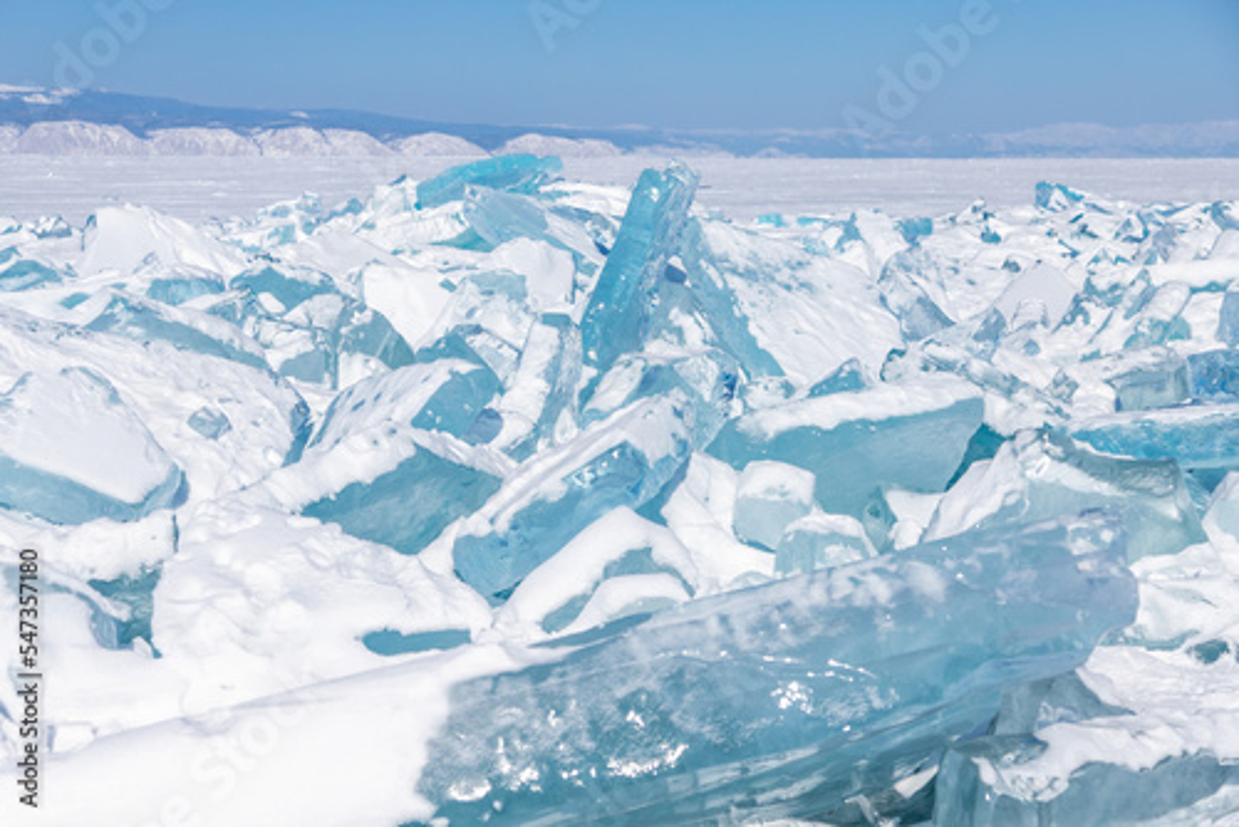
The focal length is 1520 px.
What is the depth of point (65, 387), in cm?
566.1
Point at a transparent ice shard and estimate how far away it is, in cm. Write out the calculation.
Pixel: (1069, 491)
Edges: (957, 484), (1193, 506)
Size in pixels = √((1193 - 957)² + (506 - 484)²) = 237 px
Actual size ≈ 75.0 cm
Depth = focal length × actual size / size in pixels = 1520 × 75.0 / 237 = 481.0 cm
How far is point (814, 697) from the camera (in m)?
3.673
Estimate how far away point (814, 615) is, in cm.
384.0
